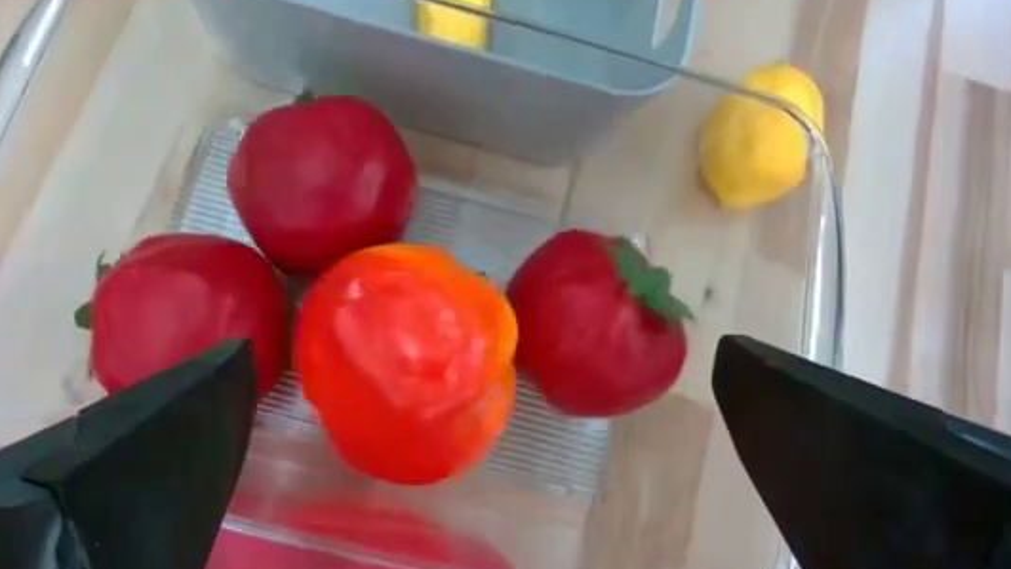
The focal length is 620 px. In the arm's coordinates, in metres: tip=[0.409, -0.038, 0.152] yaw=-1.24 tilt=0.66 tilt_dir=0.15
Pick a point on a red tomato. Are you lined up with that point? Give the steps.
Red tomato: pixel (320, 166)
Where the gripper would land if it went straight down: (435, 400)
Offset right in the image ≈ -0.036 m
Offset up in the image ≈ 0.076 m
Image right, in the arm's axes = (cos(yaw), sin(yaw)) = (cos(-1.24), sin(-1.24)) = (0.325, -0.946)
Image up, in the arm's axes = (-sin(yaw), cos(yaw)) = (0.946, 0.325)
Move = offset right × image right + offset up × image up = -0.036 × (0.325, -0.946) + 0.076 × (0.946, 0.325) = (0.060, 0.059) m
Goal = tip + move = (0.409, -0.038) + (0.060, 0.059) = (0.469, 0.021) m
Distance to move = √(0.060² + 0.059²) = 0.084 m
Lined up (within 0.02 m)? 0.084 ≥ 0.02, so no
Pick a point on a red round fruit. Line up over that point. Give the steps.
Red round fruit: pixel (189, 294)
Where the gripper would land if it went straight down: (435, 400)
Offset right in the image ≈ -0.075 m
Offset up in the image ≈ 0.034 m
Image right, in the arm's axes = (cos(yaw), sin(yaw)) = (cos(-1.24), sin(-1.24)) = (0.325, -0.946)
Image up, in the arm's axes = (-sin(yaw), cos(yaw)) = (0.946, 0.325)
Move = offset right × image right + offset up × image up = -0.075 × (0.325, -0.946) + 0.034 × (0.946, 0.325) = (0.008, 0.082) m
Goal = tip + move = (0.409, -0.038) + (0.008, 0.082) = (0.417, 0.044) m
Distance to move = √(0.008² + 0.082²) = 0.082 m
Lined up to begin with (within 0.02 m)? 0.082 ≥ 0.02, so no
